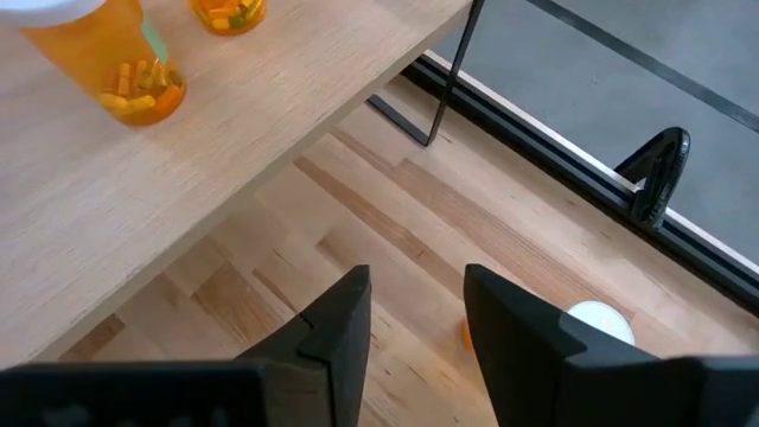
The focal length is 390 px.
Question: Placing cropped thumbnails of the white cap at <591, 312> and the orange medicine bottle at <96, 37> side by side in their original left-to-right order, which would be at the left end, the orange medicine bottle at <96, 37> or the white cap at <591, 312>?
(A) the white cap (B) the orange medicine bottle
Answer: (B)

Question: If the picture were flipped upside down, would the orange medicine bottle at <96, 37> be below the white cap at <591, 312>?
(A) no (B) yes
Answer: (B)

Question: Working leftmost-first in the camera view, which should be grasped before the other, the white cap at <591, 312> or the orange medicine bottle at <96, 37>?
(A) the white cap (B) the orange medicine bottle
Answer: (B)

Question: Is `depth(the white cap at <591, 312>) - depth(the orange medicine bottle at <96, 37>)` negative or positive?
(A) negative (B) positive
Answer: (B)

